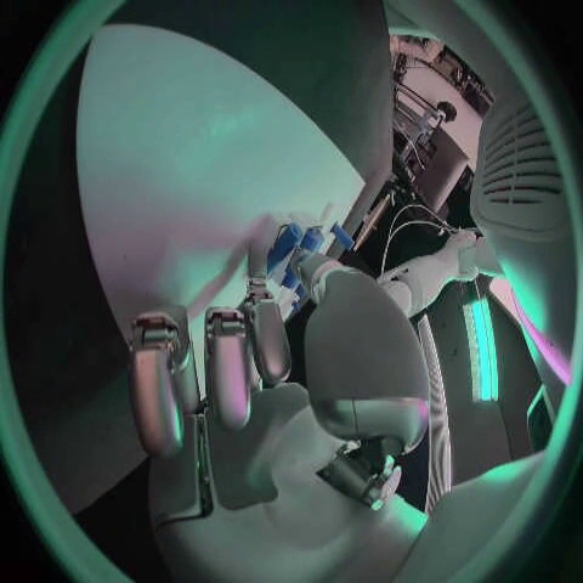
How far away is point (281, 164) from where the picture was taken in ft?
0.305

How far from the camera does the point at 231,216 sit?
9.0 cm

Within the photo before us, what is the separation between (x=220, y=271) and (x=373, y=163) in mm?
315

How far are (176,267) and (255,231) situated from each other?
0.196 feet

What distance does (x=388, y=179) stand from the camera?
1.813ft

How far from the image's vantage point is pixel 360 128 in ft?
0.440

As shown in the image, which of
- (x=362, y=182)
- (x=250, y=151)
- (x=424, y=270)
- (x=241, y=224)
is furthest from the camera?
(x=424, y=270)

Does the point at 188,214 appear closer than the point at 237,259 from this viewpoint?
Yes

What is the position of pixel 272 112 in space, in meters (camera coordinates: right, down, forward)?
(-0.007, -0.072, 0.063)

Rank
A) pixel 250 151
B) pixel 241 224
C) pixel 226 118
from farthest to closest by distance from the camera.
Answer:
pixel 241 224 → pixel 250 151 → pixel 226 118

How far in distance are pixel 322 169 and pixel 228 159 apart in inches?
3.91

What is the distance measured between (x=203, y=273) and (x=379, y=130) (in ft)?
0.918

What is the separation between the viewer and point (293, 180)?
113 millimetres

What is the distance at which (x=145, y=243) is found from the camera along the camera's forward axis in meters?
0.055

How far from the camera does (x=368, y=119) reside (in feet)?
0.446

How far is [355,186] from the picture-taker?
243mm

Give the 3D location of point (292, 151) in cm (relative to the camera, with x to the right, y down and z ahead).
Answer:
(0.3, -7.3, 9.2)

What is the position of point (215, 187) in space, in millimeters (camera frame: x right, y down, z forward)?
(-35, -41, 69)

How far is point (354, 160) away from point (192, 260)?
208mm

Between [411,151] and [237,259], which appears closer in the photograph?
[237,259]

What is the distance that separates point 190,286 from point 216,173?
0.059m

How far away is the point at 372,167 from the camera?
261 millimetres
